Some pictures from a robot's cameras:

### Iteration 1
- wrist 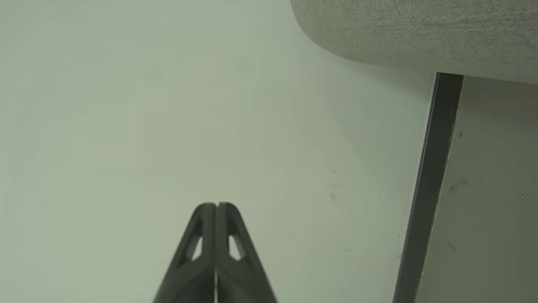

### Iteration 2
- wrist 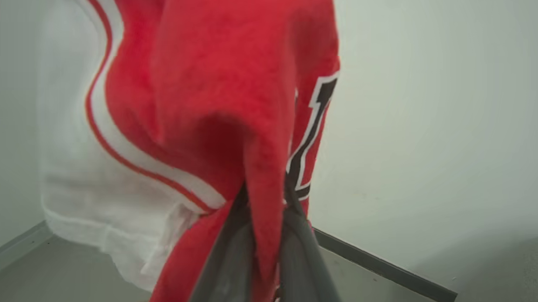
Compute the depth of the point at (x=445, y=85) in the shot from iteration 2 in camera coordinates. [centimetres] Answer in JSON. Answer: {"estimate_cm": 40.8}
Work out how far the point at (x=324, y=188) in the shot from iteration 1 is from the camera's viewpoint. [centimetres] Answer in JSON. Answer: {"estimate_cm": 66.9}
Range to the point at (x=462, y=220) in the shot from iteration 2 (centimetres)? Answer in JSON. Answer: {"estimate_cm": 47.2}
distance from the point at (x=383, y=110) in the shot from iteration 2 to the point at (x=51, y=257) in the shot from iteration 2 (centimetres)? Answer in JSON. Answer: {"estimate_cm": 84.4}
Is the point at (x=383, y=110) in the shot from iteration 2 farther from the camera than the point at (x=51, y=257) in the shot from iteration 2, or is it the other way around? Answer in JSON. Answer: {"estimate": "point at (x=51, y=257) in the shot from iteration 2"}
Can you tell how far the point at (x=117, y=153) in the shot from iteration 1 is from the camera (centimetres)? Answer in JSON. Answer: {"estimate_cm": 55.5}
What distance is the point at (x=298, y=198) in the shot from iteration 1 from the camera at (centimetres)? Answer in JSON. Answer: {"estimate_cm": 66.1}
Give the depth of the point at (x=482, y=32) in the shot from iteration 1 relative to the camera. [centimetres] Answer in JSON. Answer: {"estimate_cm": 20.6}
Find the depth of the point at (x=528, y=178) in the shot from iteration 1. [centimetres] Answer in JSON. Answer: {"estimate_cm": 55.6}
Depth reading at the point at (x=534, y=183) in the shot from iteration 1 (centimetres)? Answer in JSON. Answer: {"estimate_cm": 54.7}
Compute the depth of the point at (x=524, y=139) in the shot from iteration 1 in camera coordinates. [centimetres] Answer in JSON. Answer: {"estimate_cm": 56.4}
